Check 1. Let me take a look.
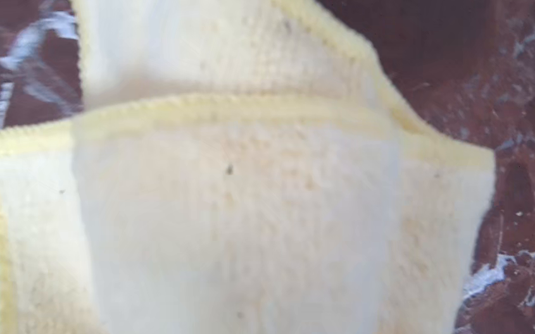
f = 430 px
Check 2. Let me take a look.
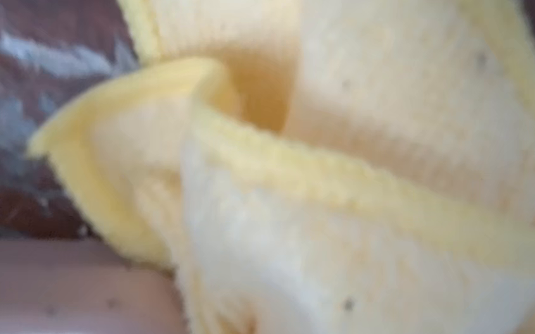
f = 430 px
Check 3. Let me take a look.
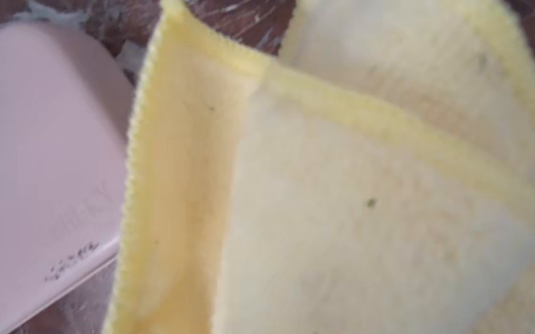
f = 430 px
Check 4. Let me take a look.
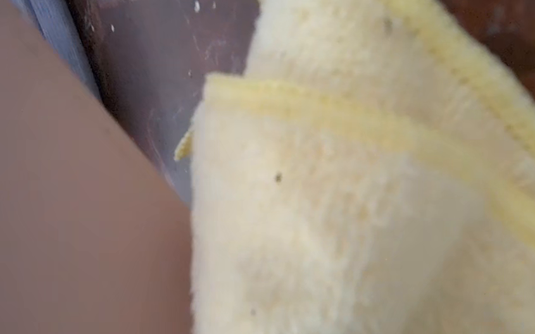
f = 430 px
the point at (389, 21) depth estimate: 3 inches.
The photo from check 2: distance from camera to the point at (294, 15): 3 inches.
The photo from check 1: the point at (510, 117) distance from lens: 9 inches.
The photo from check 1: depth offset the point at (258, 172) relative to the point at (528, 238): -6 inches.
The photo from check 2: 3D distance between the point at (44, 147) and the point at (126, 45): 1 inch.
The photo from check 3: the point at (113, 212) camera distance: 5 inches.
